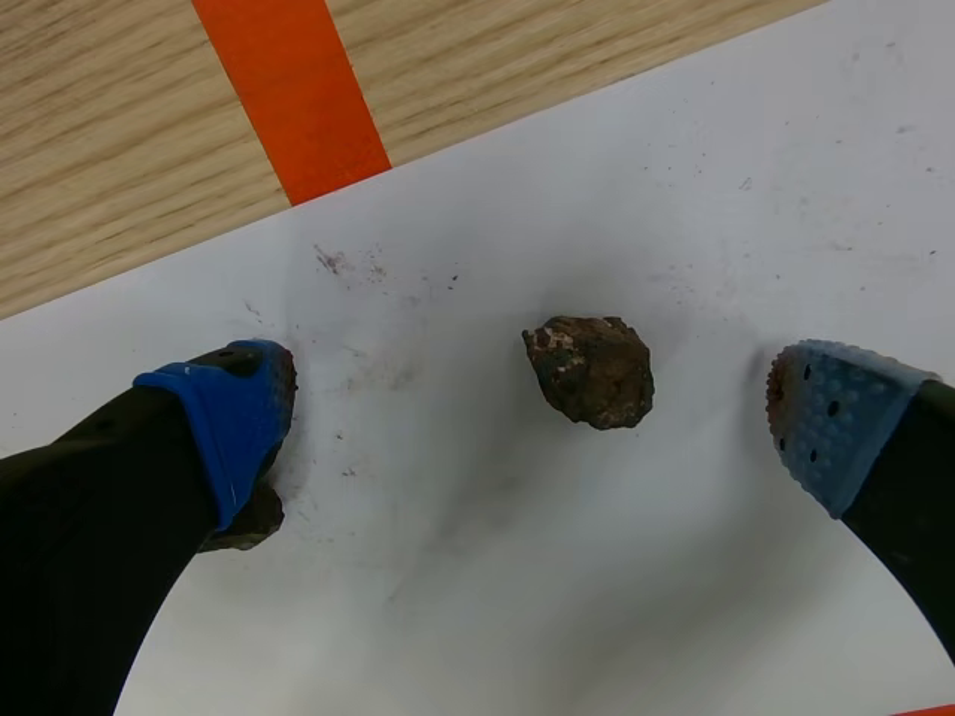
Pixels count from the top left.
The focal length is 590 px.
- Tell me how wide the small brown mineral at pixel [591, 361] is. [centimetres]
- 2.1 cm
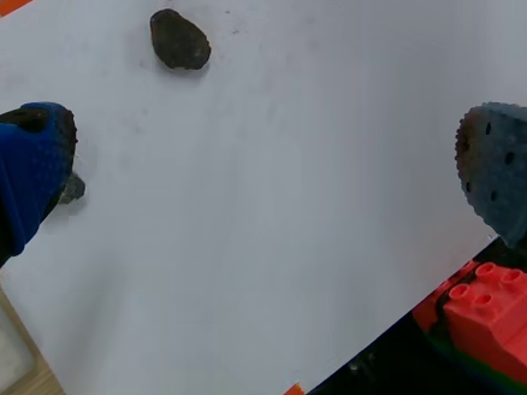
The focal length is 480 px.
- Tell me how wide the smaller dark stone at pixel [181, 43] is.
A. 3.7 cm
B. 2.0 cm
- B
